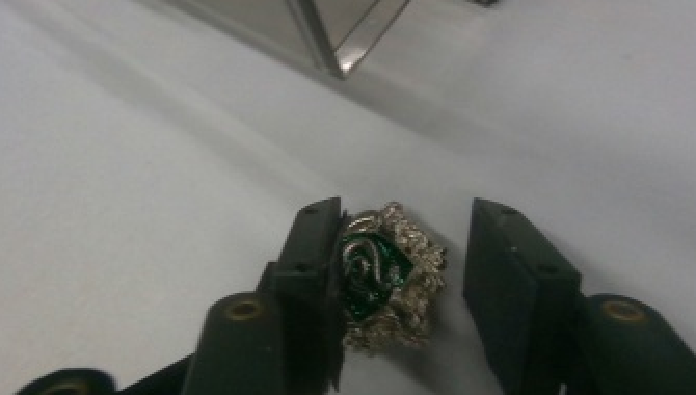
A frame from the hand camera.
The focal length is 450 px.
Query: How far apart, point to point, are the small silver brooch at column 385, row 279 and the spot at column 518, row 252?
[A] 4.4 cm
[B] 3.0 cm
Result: [B] 3.0 cm
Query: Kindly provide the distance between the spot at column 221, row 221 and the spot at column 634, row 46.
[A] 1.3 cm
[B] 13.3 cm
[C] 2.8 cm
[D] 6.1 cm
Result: [B] 13.3 cm
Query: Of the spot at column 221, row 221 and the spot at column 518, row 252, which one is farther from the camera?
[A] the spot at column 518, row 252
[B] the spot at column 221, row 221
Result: [B] the spot at column 221, row 221
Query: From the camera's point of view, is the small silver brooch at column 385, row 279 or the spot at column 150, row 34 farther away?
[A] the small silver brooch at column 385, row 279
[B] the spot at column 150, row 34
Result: [B] the spot at column 150, row 34
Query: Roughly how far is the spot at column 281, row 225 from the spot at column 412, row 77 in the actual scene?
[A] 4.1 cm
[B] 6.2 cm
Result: [B] 6.2 cm
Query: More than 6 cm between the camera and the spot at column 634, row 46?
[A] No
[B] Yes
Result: [B] Yes
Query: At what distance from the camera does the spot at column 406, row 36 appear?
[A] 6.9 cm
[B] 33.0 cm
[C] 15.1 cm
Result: [C] 15.1 cm
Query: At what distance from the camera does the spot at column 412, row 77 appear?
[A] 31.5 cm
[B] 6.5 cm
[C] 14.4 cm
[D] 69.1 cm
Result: [C] 14.4 cm
